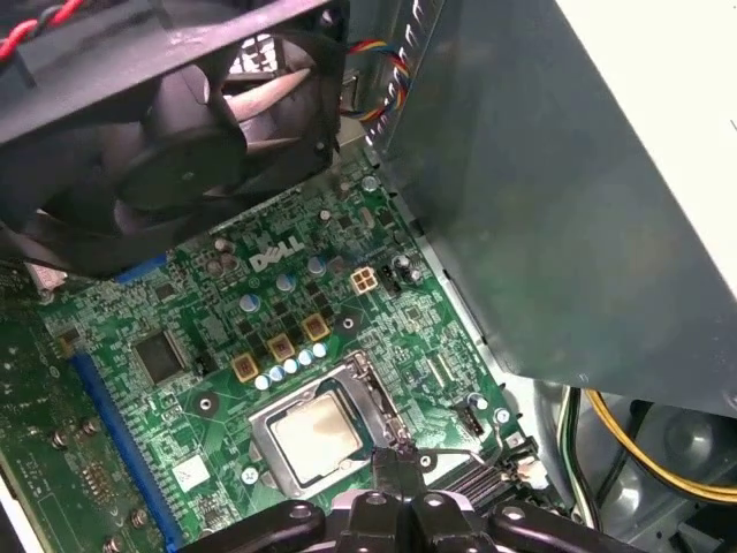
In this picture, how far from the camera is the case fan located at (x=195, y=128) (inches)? 4.3
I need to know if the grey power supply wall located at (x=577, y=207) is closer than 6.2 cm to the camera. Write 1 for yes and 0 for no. 0
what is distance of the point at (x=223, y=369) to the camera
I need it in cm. 21.3
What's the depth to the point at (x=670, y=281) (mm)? 103
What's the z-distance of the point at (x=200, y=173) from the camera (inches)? 5.0
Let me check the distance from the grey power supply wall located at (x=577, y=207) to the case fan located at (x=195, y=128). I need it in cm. 10.0
